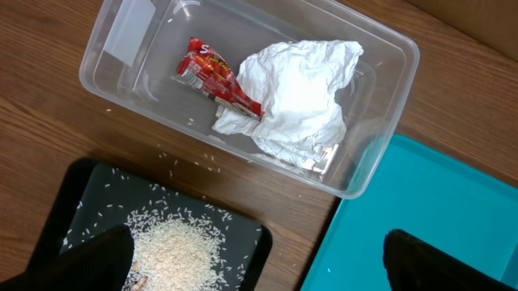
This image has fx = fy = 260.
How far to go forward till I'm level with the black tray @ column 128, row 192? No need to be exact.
22 centimetres
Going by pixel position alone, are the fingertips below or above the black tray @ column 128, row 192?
Below
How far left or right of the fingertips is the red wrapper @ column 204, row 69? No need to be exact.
7 centimetres to the left
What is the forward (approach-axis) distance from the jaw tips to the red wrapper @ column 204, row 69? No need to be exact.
28 centimetres
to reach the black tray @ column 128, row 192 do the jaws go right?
No
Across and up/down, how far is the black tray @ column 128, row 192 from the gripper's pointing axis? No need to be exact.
18 centimetres to the left; 14 centimetres down
